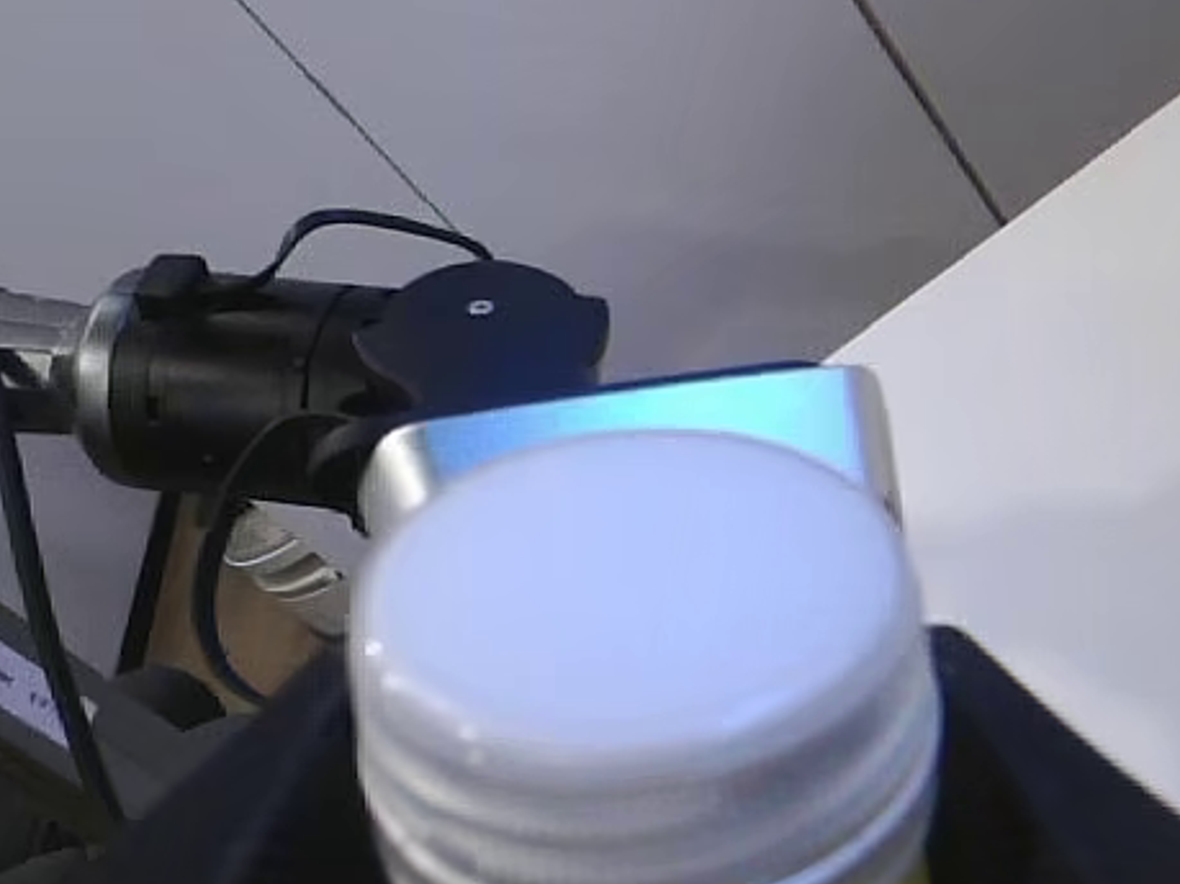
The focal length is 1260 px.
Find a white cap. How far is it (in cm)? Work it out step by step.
Location: (646, 700)
Edge pixels: (360, 745), (934, 692)
Span in the image = √((934 - 360)² + (745 - 692)²) = 576 px
Physical span ≈ 3.9 cm
Depth = focal length · physical span / span in the image = 1260 · 3.9 / 576 = 8.5 cm
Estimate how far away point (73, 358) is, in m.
0.370
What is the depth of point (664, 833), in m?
0.076
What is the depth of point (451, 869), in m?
0.080
